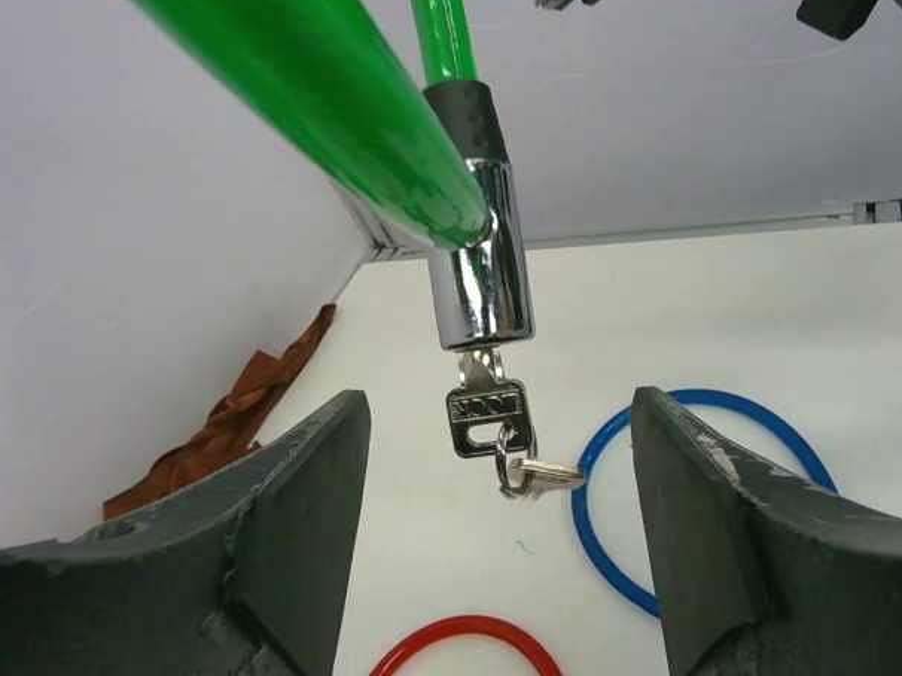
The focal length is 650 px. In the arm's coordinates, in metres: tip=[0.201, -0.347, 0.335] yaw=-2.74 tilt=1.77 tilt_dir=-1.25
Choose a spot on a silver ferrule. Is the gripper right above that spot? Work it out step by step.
Silver ferrule: at (480, 289)
Where the gripper would land: (502, 400)
Error right in the image ≈ 0.007 m (as if seen from straight overhead; perspective puts the point's pixel left of the landing spot)
Error up in the image ≈ 0.004 m
Image right, in the arm's axes = (cos(yaw), sin(yaw)) = (cos(-2.74), sin(-2.74)) = (-0.920, -0.391)
Image up, in the arm's axes = (-sin(yaw), cos(yaw)) = (0.391, -0.920)
Move = error right * image right + error up * image up = 0.007 * (-0.920, -0.391) + 0.004 * (0.391, -0.920) = (-0.005, -0.006) m
Goal = tip + move = (0.201, -0.347) + (-0.005, -0.006) = (0.196, -0.353) m
Distance to move = sqrt((-0.005)^2 + (-0.006)^2) = 0.008 m
Lined up (within 0.02 m)? 0.008 < 0.02, so yes
